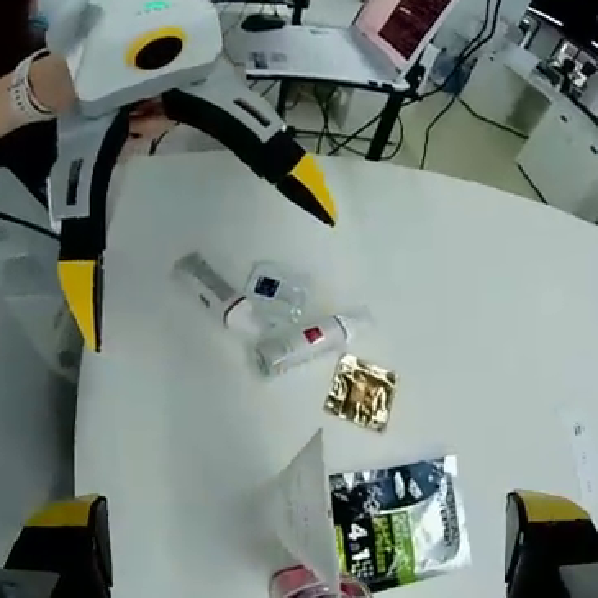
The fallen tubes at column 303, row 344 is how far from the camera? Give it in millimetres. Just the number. 312
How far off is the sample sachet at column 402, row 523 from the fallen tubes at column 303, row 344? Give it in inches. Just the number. 7
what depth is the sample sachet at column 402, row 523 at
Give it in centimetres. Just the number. 28
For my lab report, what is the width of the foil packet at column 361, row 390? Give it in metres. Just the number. 0.06
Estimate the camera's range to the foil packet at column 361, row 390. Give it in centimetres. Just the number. 33
